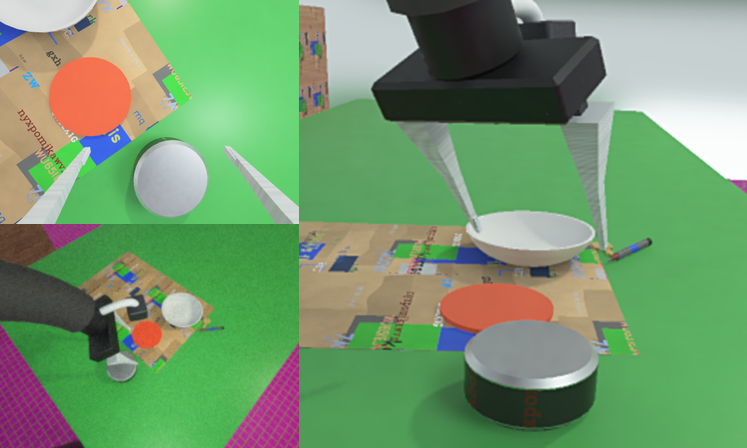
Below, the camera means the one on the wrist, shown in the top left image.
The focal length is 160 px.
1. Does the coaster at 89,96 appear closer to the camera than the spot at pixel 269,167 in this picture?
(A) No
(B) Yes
(B) Yes
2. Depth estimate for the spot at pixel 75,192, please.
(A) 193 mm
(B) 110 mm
(A) 193 mm
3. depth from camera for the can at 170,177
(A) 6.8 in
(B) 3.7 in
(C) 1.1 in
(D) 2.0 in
(A) 6.8 in
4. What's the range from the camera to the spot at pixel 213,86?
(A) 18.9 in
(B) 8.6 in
(B) 8.6 in
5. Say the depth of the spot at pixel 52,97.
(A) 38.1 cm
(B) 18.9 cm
(B) 18.9 cm
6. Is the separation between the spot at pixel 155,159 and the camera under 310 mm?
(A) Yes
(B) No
(A) Yes
